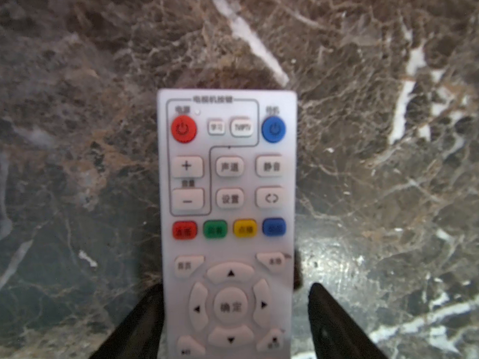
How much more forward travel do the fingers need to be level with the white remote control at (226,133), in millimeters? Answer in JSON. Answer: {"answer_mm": 10}
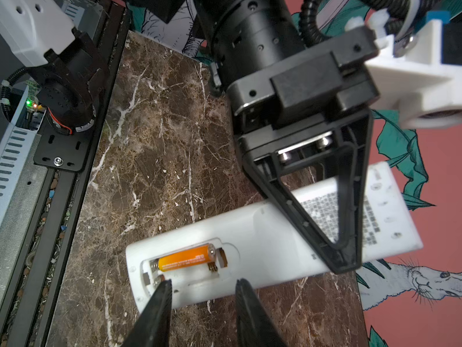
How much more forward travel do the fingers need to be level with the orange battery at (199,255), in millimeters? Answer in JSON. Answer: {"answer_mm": 30}
